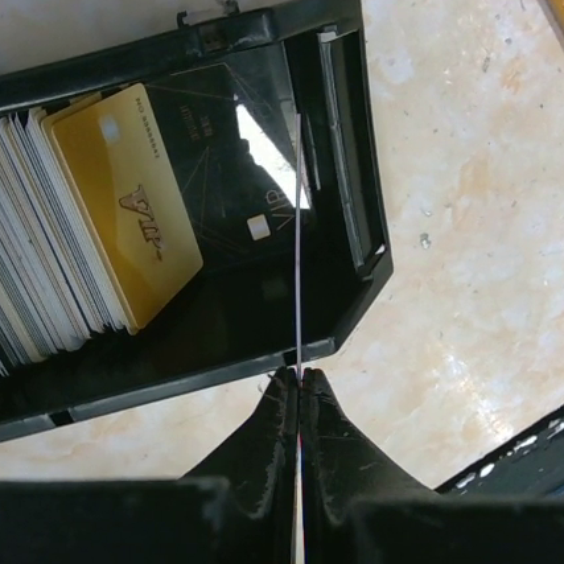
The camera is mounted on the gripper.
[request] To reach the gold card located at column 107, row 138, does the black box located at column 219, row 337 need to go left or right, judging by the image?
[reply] left
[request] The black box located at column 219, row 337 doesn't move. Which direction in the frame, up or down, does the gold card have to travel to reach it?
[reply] down
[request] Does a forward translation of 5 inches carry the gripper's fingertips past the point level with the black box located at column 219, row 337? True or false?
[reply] true
